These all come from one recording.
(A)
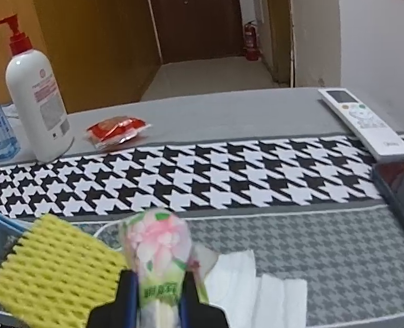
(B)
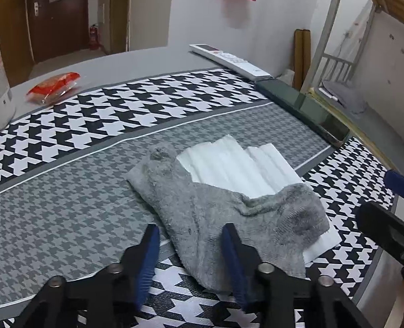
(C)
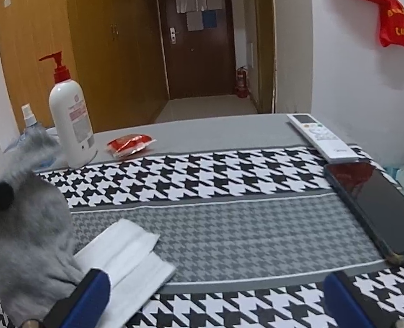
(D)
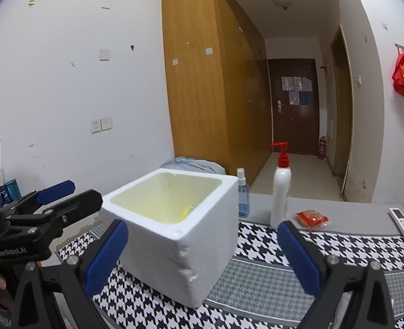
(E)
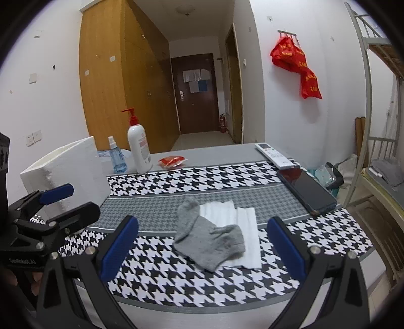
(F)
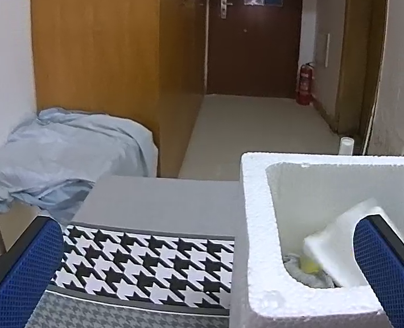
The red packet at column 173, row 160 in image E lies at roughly 44.7cm from the camera.
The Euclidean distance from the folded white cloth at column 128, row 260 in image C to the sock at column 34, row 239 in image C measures 8.6cm.
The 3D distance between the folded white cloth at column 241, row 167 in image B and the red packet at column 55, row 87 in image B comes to 25.1cm.
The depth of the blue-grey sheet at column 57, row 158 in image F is 117.0cm.
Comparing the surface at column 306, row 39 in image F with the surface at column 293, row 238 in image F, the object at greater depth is the surface at column 306, row 39 in image F.
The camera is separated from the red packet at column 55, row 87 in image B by 20.6cm.
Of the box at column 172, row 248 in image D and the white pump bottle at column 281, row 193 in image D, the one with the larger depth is the white pump bottle.
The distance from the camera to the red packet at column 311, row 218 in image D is 35.6cm.
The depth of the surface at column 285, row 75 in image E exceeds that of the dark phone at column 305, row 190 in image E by 74.3cm.
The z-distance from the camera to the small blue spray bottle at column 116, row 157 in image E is 45.8cm.
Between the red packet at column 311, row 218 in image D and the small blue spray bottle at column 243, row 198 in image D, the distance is 18.5cm.
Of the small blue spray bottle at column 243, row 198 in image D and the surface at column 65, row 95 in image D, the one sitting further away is the surface at column 65, row 95 in image D.
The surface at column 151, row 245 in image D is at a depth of 18.6cm.
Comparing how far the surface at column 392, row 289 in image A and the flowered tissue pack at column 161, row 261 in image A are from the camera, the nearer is the flowered tissue pack at column 161, row 261 in image A.
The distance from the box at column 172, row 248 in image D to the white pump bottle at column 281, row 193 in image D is 27.1cm.
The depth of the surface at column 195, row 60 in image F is 279.6cm.
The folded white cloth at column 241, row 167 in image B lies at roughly 17.2cm from the camera.
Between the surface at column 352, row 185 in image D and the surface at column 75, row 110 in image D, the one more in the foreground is the surface at column 75, row 110 in image D.
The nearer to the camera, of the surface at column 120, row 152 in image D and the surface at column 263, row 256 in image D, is the surface at column 263, row 256 in image D.
